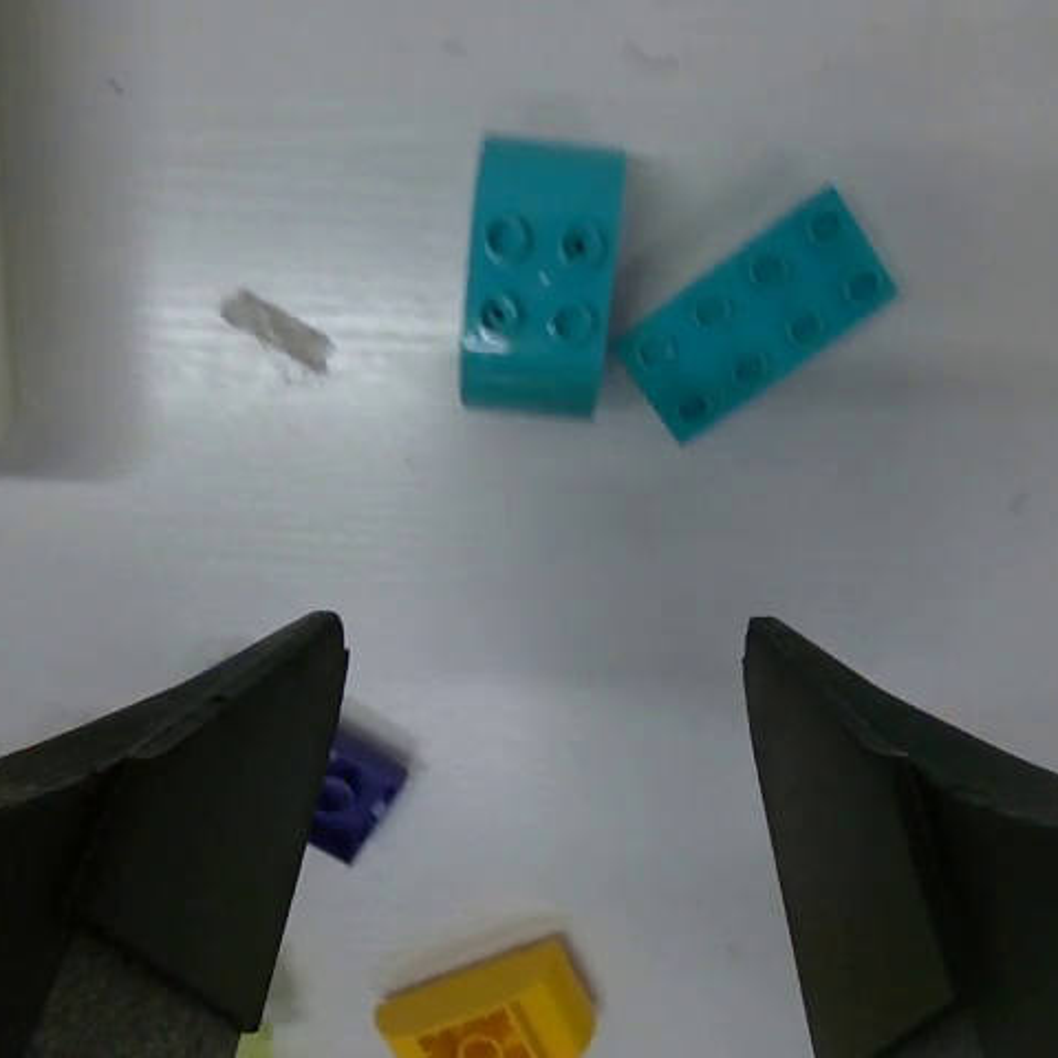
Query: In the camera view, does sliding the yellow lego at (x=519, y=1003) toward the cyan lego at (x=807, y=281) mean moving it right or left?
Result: right
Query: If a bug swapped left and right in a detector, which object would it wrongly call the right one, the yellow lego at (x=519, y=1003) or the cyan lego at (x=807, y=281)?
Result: the yellow lego
